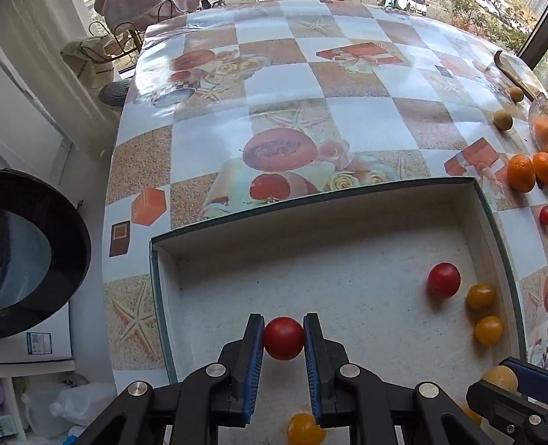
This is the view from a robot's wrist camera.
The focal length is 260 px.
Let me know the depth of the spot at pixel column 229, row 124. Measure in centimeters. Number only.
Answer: 20.1
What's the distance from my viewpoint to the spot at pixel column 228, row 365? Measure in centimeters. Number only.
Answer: 8.2
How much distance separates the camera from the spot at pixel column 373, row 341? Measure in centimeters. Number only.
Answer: 13.3
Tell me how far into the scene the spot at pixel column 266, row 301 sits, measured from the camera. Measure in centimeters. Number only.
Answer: 14.6
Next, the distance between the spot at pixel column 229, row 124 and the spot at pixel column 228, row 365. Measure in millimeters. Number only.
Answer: 180
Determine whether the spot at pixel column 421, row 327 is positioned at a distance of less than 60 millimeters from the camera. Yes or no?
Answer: No
